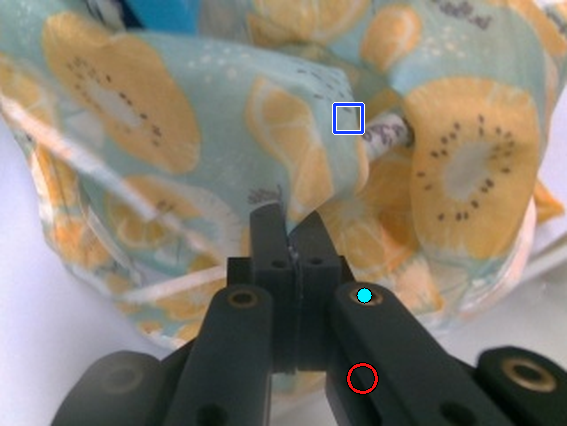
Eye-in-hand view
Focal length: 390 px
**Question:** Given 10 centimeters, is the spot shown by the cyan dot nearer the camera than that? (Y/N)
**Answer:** Y

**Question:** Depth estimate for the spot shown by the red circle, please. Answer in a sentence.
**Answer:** The depth is 6.2 centimeters.

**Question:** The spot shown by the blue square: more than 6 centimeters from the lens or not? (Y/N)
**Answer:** Y

